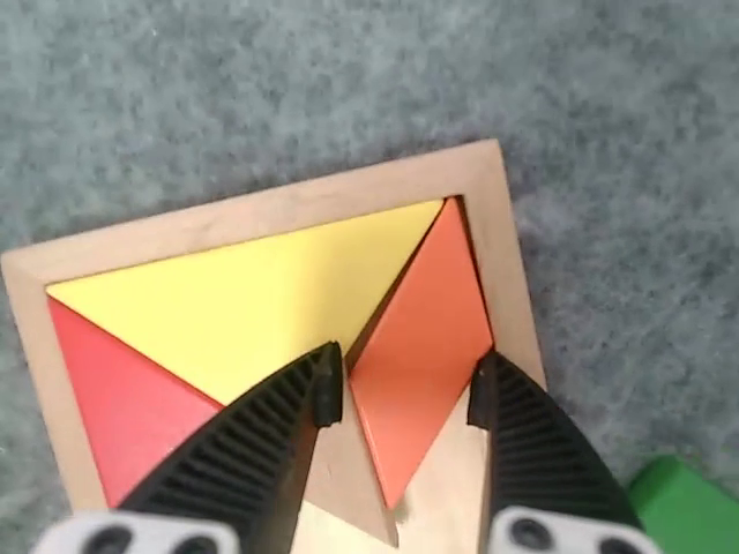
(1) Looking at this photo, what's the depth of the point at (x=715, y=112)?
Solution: 11.7cm
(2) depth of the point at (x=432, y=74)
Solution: 12.1cm
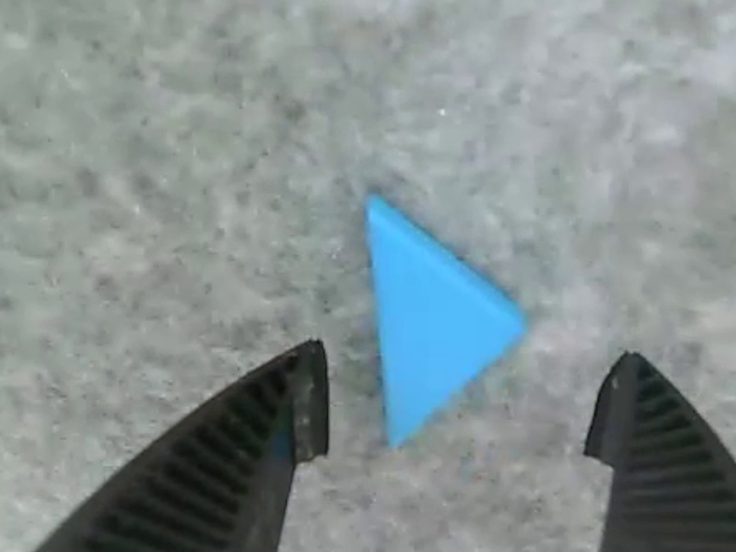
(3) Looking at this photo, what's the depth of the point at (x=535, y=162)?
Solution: 12.0cm
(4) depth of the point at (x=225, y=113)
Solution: 11.6cm
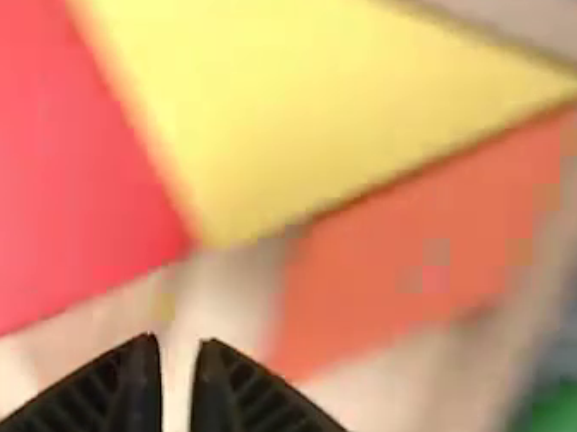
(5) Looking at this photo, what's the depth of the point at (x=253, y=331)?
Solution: 14.3cm
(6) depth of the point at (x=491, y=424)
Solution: 14.7cm
